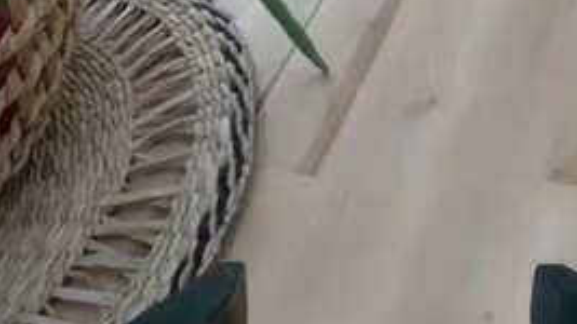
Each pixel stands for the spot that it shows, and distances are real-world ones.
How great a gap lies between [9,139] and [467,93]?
19.2 cm

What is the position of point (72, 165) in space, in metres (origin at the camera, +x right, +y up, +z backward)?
(-0.101, -0.002, -0.335)

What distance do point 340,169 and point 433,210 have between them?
0.046 metres

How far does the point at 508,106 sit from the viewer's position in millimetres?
281

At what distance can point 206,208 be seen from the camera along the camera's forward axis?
28.7 centimetres

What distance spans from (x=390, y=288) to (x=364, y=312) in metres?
0.012

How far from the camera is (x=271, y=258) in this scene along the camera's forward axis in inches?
10.63

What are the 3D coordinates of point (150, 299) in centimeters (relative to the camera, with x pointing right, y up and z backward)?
(-5.2, -5.2, -26.7)

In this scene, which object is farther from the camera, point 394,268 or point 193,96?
point 193,96

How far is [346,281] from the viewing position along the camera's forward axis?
9.91 inches

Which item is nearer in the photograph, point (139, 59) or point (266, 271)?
point (266, 271)

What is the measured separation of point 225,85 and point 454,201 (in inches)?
5.09

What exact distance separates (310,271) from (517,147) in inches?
3.65

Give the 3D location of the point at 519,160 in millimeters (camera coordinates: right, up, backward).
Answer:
(88, 0, -262)

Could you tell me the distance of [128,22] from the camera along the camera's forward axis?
0.406 m

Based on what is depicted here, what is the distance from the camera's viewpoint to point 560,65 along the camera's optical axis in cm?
28.6

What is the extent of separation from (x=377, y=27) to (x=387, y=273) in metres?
0.141

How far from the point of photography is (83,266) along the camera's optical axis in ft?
0.960

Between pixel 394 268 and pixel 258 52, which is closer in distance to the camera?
pixel 394 268

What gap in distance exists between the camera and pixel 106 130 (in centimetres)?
34.2

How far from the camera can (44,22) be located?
0.301 m
